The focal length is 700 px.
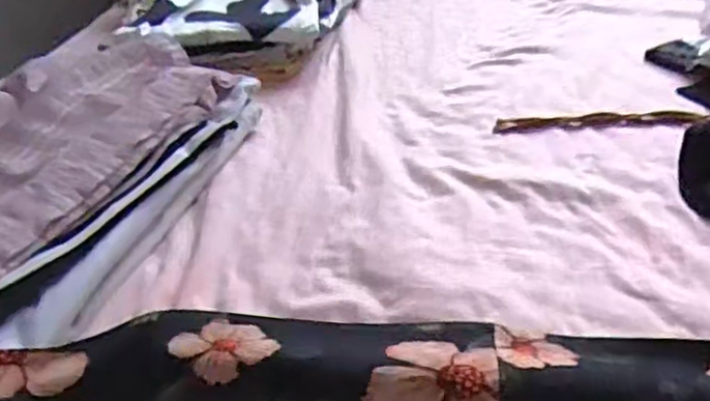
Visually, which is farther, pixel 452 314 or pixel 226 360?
pixel 452 314

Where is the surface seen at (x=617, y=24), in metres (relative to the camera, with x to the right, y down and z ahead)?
(0.331, -0.223, 0.889)

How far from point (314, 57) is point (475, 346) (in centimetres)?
53.8

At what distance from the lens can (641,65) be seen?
799mm

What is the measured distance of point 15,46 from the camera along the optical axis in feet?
5.147

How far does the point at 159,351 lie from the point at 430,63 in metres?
0.529

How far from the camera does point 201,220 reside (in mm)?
632

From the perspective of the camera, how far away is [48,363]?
1.541ft

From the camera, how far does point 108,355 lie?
463 mm

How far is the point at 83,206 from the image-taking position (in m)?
0.556

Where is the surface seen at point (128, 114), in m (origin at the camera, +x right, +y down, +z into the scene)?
(-0.214, -0.081, 0.658)

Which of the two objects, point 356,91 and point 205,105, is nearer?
point 205,105

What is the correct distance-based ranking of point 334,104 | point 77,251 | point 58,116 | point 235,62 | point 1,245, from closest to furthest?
point 1,245, point 77,251, point 58,116, point 334,104, point 235,62

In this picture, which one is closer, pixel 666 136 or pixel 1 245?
pixel 1 245

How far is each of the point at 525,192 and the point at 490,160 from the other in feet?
0.224

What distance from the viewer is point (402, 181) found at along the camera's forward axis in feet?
2.124

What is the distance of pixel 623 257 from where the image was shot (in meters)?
0.552

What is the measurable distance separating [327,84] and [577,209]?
0.355m

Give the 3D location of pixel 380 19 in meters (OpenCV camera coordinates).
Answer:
(0.036, -0.258, 0.993)

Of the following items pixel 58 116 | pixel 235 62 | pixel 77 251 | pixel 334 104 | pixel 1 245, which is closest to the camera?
pixel 1 245

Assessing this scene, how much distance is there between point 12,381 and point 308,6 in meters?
0.581

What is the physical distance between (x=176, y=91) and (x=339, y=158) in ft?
0.576

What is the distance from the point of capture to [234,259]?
58.0 centimetres
